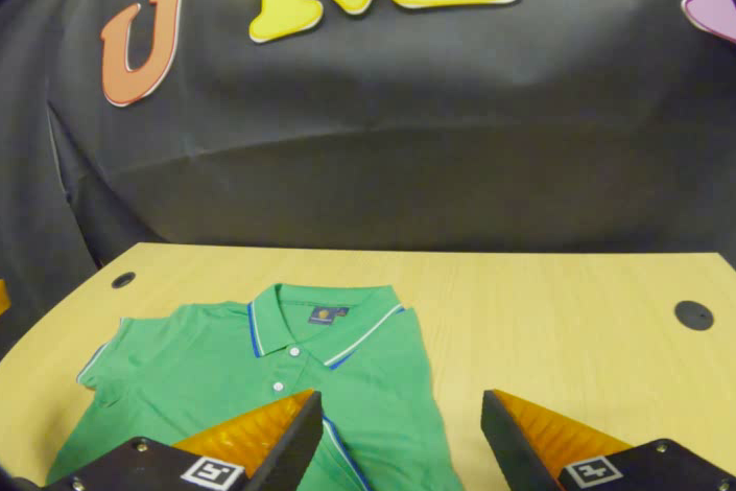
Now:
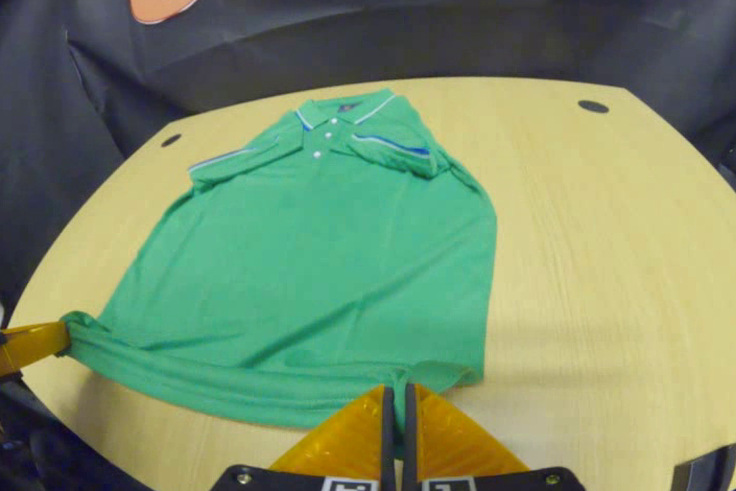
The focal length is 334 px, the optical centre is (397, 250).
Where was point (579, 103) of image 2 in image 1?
[676, 311]
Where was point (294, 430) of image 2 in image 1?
out of view
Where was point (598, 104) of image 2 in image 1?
[699, 309]
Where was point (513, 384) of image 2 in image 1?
out of view
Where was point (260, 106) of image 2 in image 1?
[233, 258]
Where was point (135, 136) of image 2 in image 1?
[109, 244]
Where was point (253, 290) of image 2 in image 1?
out of view
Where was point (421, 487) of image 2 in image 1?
on the gripper
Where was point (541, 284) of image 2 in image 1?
out of view
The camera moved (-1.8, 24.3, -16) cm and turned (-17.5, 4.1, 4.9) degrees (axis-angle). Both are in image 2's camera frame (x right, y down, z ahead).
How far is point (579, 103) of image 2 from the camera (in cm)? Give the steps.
Same point in image 1: (676, 311)
Lens distortion: too large to triangulate
Depth by eye ~ 45.0 cm
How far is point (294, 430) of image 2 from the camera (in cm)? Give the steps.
Same point in image 1: out of view, so can't triangulate
Depth by eye ~ 17.7 cm
